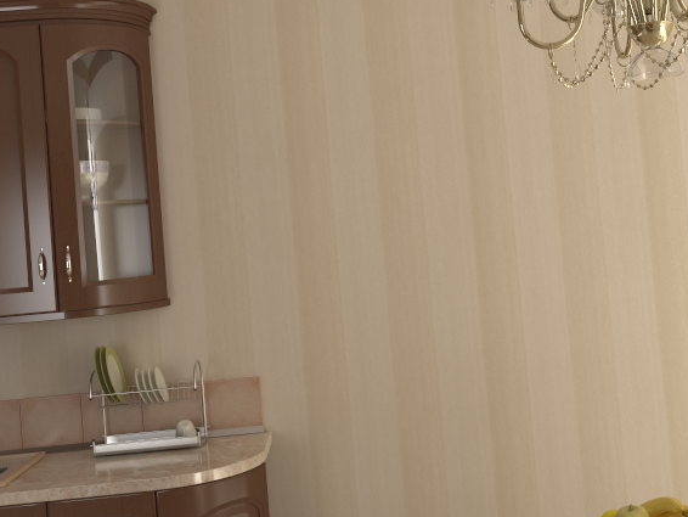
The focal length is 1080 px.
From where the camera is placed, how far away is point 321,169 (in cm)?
375

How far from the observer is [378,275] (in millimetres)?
3760

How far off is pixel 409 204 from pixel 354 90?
1.45ft

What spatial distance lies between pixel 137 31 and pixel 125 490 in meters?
1.49

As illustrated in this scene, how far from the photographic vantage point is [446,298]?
148 inches

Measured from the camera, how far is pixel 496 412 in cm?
377

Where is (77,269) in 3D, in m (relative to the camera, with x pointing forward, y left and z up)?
(3.45, 0.83, -0.03)

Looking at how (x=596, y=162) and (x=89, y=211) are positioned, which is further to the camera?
(x=596, y=162)

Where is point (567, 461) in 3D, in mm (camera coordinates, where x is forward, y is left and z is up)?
(3777, -778, -705)

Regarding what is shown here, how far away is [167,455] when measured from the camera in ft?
11.4

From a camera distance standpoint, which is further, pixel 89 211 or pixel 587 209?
pixel 587 209

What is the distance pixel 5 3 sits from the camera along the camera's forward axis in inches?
134

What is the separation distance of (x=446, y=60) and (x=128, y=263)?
1289 mm

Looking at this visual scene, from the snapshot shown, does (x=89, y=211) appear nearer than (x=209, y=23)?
Yes

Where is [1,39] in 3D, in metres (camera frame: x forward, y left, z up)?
(3.43, 1.08, 0.69)

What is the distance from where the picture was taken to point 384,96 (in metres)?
3.75

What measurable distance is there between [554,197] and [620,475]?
994 millimetres

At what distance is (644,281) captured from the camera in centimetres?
377

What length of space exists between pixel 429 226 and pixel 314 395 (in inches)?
27.7

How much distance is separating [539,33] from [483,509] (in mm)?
1672

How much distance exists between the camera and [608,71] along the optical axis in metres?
3.75
